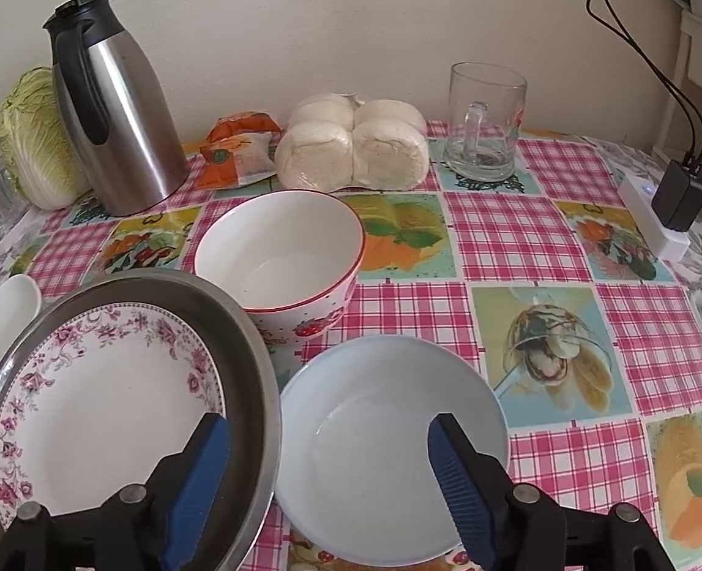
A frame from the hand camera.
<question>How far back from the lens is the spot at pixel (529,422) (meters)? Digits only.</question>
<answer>0.210</answer>
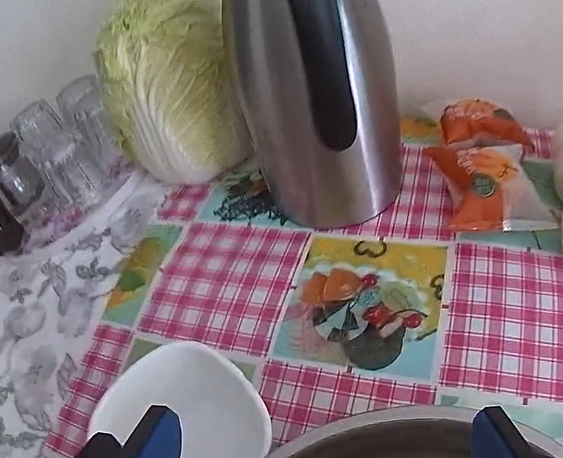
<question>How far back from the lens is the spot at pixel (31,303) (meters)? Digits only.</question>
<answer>0.419</answer>
